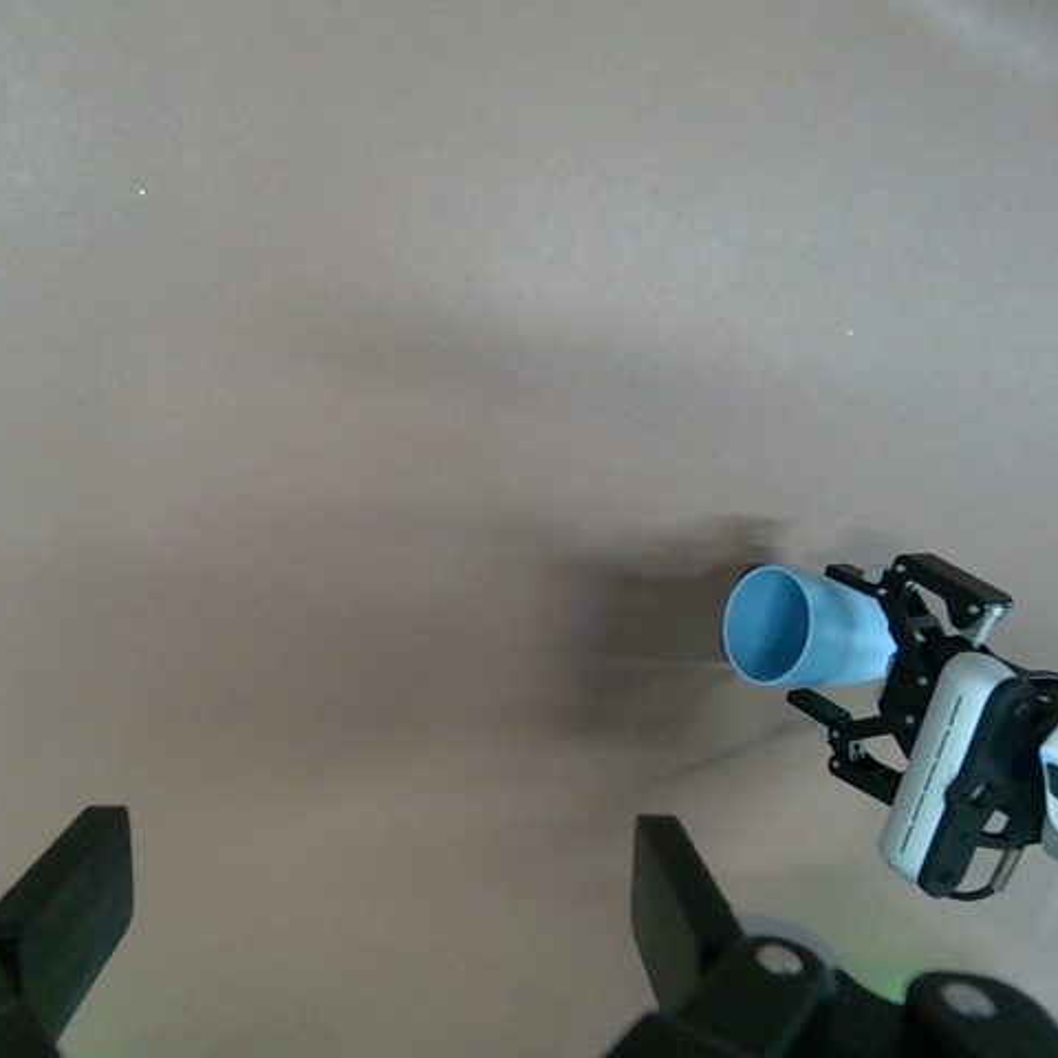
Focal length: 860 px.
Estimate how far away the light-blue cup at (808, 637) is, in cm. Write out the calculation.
Physical size: about 6.9 cm
Edge pixels: (808, 574), (808, 686)
Size in the image = 686 - 574 = 112 px
Depth = focal length * physical size / size in the image = 860 * 6.9 / 112 = 53.0 cm
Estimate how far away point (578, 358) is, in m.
0.50
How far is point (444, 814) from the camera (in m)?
0.58
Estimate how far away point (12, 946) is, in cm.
11.4
